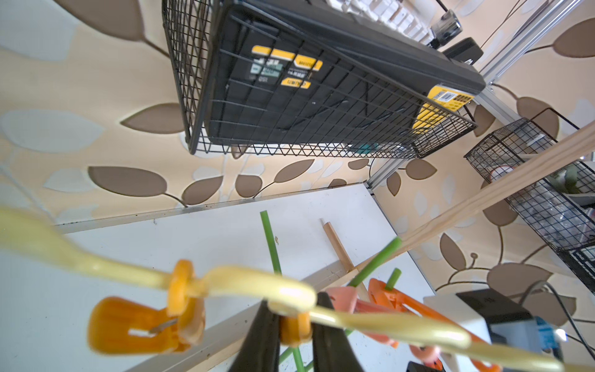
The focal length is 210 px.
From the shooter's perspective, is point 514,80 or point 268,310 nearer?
point 268,310

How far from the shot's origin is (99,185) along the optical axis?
327mm

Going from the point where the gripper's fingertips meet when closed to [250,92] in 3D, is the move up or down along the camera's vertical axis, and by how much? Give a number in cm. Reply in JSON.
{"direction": "up", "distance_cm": 9.7}

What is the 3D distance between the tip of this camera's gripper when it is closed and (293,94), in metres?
0.10

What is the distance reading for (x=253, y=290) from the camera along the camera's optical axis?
73mm

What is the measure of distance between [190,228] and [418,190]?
2.370ft

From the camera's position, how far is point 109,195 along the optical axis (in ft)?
1.15

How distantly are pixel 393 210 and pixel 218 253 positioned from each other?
2.171 ft

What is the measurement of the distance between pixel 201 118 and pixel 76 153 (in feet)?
0.95

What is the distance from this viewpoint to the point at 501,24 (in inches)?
17.41

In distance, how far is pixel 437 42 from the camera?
197mm

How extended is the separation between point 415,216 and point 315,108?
750mm

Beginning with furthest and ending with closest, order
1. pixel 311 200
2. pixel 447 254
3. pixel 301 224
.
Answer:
1. pixel 447 254
2. pixel 311 200
3. pixel 301 224

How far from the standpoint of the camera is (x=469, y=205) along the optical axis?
324 mm

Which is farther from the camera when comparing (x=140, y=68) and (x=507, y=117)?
(x=507, y=117)

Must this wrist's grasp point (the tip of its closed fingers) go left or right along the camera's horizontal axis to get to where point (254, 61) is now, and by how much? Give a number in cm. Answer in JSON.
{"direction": "left", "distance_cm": 2.0}

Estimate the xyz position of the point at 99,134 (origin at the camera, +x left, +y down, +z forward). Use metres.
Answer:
(0.256, -0.062, 0.268)

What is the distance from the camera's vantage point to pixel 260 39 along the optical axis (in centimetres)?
8.8

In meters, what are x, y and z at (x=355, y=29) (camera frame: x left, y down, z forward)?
(-0.030, -0.076, 0.108)

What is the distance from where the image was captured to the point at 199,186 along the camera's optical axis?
1.415 ft

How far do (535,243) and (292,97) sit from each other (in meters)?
0.75

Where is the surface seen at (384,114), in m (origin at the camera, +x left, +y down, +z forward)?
(-0.077, -0.058, 0.182)

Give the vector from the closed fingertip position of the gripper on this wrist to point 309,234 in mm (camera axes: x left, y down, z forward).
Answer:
(-33, 71, 455)

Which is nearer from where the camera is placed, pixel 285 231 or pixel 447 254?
pixel 285 231

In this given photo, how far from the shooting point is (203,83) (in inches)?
3.90

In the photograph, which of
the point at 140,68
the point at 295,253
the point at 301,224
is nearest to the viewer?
the point at 140,68

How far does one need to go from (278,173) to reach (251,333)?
18.03 inches
